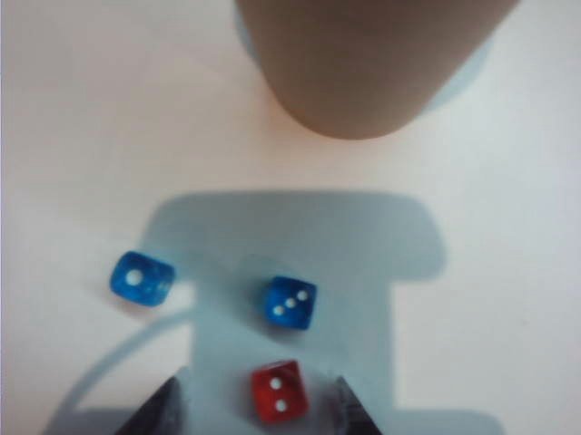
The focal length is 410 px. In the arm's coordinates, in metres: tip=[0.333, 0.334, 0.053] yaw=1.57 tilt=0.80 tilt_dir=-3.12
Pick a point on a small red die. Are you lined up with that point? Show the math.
Small red die: pixel (279, 394)
Spot straight below the gripper: (261, 372)
Error right in the image: about 0.004 m
Error up in the image: about -0.005 m
Image right, in the arm's axes = (cos(yaw), sin(yaw)) = (cos(1.57), sin(1.57)) = (0.001, 1.000)
Image up, in the arm's axes = (-sin(yaw), cos(yaw)) = (-1.000, 0.001)
Move = error right * image right + error up * image up = 0.004 * (0.001, 1.000) + (-0.005) * (-1.000, 0.001) = (0.005, 0.004) m
New position = tip + move = (0.333, 0.334) + (0.005, 0.004) = (0.338, 0.338) m
Distance to move = sqrt(0.005^2 + 0.004^2) = 0.006 m
Lined up (within 0.02 m)? 0.006 < 0.02, so yes
